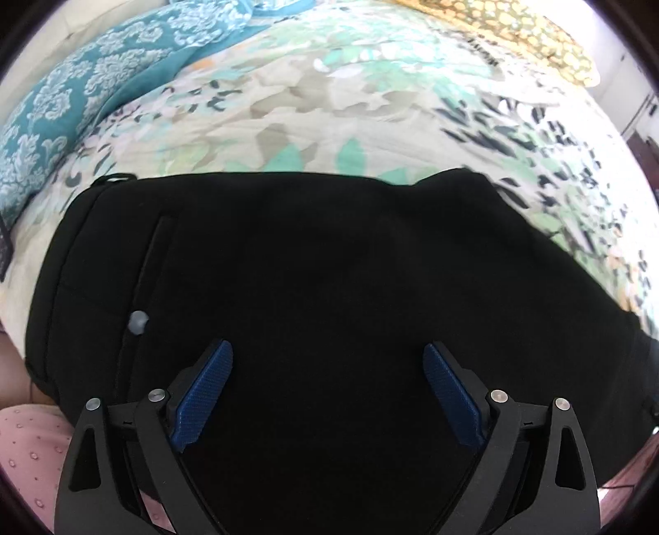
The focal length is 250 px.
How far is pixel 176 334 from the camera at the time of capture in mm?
104

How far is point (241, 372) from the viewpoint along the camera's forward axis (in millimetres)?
109

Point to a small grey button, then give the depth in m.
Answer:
(138, 320), 0.098 m

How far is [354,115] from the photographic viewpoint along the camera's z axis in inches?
8.45

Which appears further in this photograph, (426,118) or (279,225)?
(426,118)

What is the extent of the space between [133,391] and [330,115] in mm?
264

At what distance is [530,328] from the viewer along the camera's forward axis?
12.1 cm

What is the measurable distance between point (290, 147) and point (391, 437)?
212 mm

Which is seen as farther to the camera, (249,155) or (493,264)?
(249,155)

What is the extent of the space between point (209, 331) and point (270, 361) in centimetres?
3.3

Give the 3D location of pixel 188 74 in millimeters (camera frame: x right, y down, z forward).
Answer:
(-215, -306, 260)

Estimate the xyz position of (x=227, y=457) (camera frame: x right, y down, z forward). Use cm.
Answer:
(-4.8, 9.0, 9.2)

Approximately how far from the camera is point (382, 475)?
3.66 inches

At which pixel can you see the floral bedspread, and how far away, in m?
(330, 124), 0.206 m

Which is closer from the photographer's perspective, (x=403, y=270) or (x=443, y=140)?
(x=403, y=270)

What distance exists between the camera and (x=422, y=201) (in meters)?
0.149

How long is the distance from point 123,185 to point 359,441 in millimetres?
198

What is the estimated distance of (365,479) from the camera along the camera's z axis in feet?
0.302

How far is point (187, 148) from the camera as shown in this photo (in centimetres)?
19.2
